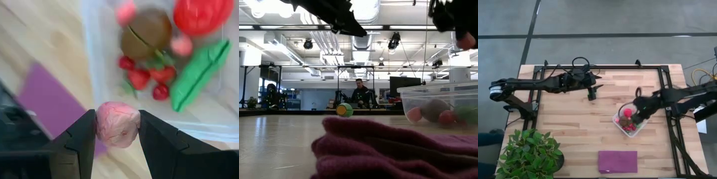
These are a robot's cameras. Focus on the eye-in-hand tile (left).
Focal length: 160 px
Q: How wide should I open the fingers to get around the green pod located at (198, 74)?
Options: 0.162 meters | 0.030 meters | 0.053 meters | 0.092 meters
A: 0.030 meters
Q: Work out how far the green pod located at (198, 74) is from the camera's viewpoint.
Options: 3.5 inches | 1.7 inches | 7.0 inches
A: 7.0 inches
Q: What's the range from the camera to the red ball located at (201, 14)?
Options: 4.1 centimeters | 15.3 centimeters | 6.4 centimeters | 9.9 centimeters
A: 15.3 centimeters
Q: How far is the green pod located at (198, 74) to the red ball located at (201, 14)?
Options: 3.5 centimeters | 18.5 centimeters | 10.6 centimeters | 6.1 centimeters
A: 6.1 centimeters
